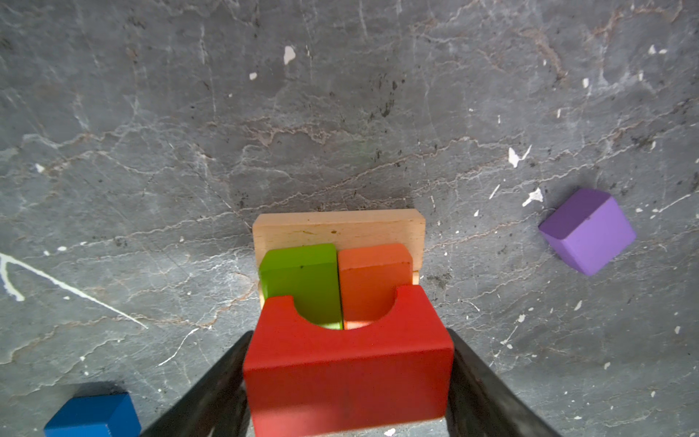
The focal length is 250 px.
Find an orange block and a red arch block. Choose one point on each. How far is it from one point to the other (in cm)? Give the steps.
Orange block: pixel (375, 269), depth: about 9.6 cm
Red arch block: pixel (326, 380), depth: about 7.0 cm
Offset across the image: about 2.9 cm
Depth offset = 9.6 - 7.0 = 2.6 cm
Total distance = sqrt(offset across the image^2 + depth offset^2) = sqrt(2.9^2 + 2.6^2) = 3.9 cm
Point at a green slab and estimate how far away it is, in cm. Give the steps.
Pixel: (297, 270)
Edges: (263, 292), (338, 285)
Size in pixels = sqrt((338 - 263)^2 + (292 - 285)^2) = 75 px
Physical size: about 2.9 cm
Depth = focal length * physical size / size in pixels = 250 * 2.9 / 75 = 9.7 cm
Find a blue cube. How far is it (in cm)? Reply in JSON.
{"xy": [93, 416], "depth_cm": 12.8}
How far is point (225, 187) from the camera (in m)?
0.110
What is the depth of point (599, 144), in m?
0.122
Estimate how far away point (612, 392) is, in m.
0.178
